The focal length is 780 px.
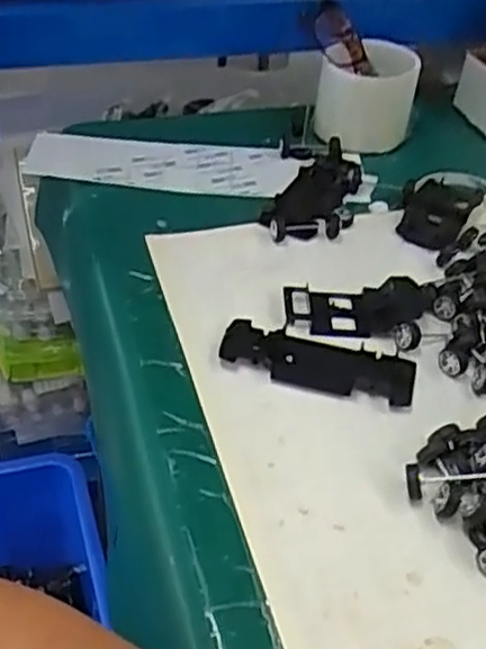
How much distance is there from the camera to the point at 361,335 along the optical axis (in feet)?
1.794

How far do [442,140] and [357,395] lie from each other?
0.376 metres

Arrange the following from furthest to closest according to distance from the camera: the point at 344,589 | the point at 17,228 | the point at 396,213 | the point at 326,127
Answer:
the point at 17,228 > the point at 326,127 > the point at 396,213 > the point at 344,589

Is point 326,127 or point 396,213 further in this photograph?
point 326,127

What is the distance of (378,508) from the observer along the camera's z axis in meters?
0.438

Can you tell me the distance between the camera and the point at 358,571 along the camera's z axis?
0.408m

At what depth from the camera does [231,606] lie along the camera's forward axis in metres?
0.385

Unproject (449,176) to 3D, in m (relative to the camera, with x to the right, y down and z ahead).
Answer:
(0.179, -0.129, 0.704)

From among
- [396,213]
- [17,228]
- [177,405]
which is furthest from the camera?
[17,228]

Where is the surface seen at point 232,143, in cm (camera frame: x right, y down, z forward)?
(-1.0, -16.5, 72.8)

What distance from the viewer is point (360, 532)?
1.397ft

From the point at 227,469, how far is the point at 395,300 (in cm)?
18.9

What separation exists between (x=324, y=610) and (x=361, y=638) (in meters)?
0.022

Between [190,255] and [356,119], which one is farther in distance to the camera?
[356,119]

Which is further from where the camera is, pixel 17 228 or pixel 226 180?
pixel 17 228

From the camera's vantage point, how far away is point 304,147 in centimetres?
72.9

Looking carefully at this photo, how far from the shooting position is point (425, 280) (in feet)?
1.926

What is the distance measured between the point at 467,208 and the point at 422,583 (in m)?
0.350

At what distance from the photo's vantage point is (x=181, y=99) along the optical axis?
1.033 metres

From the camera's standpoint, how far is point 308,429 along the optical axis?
0.478 metres

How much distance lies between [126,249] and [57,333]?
0.225m

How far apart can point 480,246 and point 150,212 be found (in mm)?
275

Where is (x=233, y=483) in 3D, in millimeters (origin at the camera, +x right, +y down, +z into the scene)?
(-6, 91, 446)
